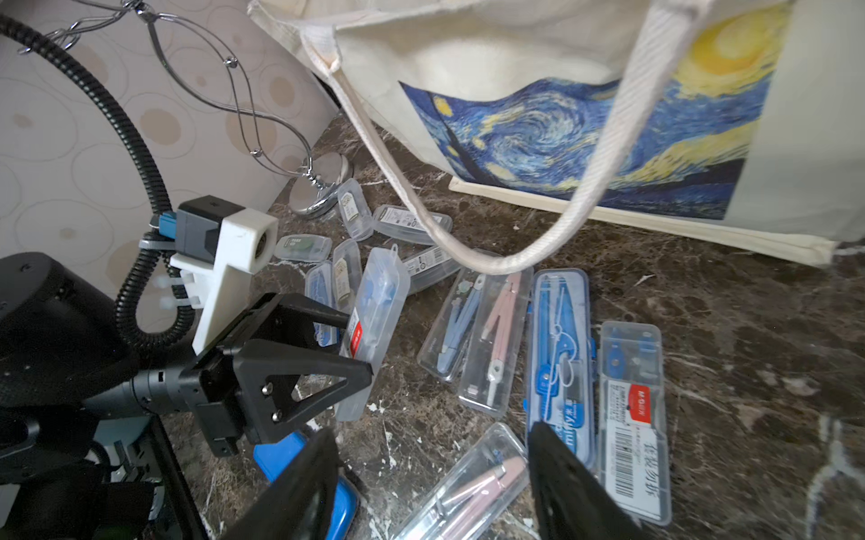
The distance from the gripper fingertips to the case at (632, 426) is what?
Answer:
Looks like 19.4 cm.
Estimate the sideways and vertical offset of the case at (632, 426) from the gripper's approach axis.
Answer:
Move 14.2 cm right and 10.2 cm down.
